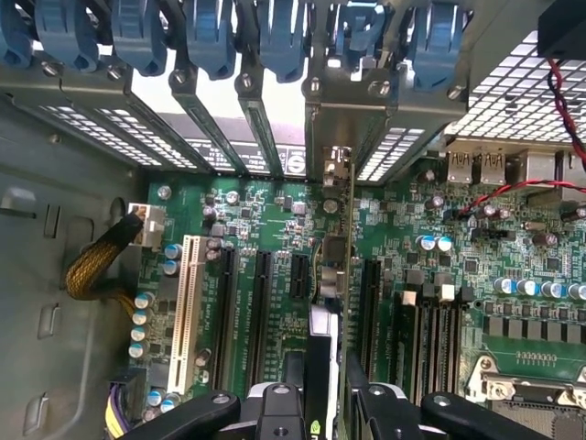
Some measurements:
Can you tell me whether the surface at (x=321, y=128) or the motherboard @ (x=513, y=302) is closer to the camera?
the surface at (x=321, y=128)
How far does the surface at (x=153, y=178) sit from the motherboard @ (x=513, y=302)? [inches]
8.8 inches
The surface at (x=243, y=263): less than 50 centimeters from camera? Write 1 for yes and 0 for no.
1
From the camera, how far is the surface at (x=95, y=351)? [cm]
18.9 centimeters
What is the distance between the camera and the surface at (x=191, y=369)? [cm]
20.2 centimeters
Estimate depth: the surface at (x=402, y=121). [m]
0.113 meters
